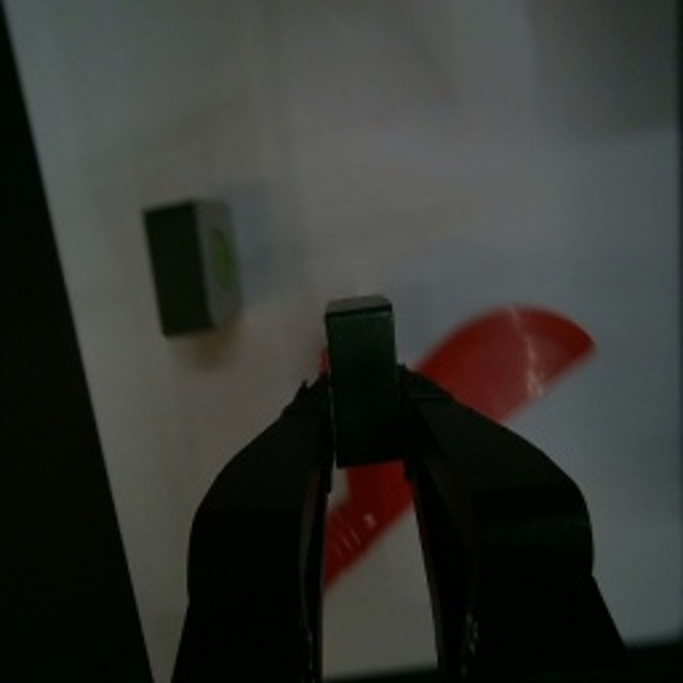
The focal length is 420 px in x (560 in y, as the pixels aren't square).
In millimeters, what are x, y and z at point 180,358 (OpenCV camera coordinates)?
(-75, 6, 191)

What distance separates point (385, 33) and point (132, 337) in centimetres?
14.9

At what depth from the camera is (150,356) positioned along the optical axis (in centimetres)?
19.2

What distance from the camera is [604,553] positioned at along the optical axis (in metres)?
0.19

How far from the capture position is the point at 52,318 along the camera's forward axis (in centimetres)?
19.3

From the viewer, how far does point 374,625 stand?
0.20m

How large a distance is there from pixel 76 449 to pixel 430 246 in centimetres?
18.3

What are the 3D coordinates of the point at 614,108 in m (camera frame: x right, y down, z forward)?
(0.109, -0.071, 0.166)

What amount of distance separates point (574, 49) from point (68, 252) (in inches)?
8.90

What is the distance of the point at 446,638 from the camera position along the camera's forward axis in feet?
0.33

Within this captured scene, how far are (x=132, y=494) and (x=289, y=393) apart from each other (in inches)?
3.48

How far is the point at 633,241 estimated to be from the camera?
0.568 ft

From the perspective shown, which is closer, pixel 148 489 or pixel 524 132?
pixel 524 132

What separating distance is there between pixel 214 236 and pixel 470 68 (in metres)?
0.11

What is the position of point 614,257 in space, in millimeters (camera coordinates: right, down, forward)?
(114, -27, 174)

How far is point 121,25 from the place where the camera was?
0.571 ft

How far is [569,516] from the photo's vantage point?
0.234 feet

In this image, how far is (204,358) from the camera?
190mm

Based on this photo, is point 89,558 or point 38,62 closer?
point 38,62

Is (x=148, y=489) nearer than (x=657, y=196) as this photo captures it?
No

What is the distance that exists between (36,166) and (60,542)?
13.7cm
